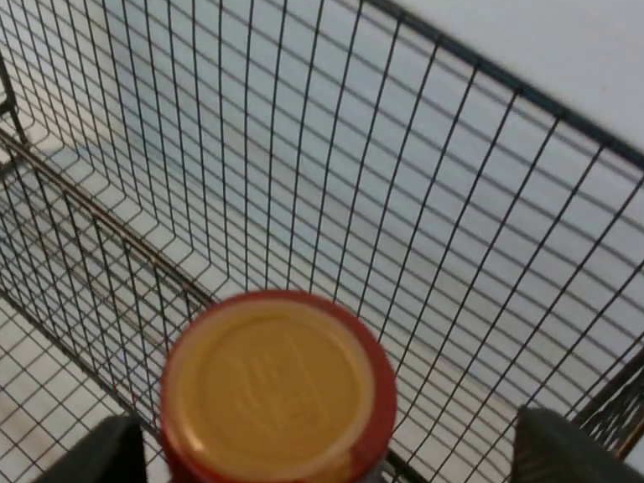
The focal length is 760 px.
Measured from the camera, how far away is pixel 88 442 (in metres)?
0.102

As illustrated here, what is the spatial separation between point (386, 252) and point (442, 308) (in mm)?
39

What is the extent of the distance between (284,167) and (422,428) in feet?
0.517

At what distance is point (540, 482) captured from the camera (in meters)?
0.104

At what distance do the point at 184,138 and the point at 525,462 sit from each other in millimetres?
360

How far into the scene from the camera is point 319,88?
0.340m

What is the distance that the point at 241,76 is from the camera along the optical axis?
14.57 inches

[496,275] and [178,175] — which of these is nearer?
[496,275]

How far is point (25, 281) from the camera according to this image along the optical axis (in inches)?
17.18

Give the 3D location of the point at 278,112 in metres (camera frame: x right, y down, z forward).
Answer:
(-0.021, -0.062, 0.369)

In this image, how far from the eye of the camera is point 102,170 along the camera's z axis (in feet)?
1.620

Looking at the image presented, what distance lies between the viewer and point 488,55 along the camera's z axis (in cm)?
27.8

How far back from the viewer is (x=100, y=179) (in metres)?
0.491

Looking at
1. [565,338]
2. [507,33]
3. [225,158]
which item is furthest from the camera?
[225,158]

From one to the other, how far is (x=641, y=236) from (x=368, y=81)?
12.2 cm

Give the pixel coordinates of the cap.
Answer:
(277, 390)

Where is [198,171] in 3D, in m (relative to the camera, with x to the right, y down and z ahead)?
(-0.075, -0.042, 0.458)

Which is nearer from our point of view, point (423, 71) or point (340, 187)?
point (423, 71)
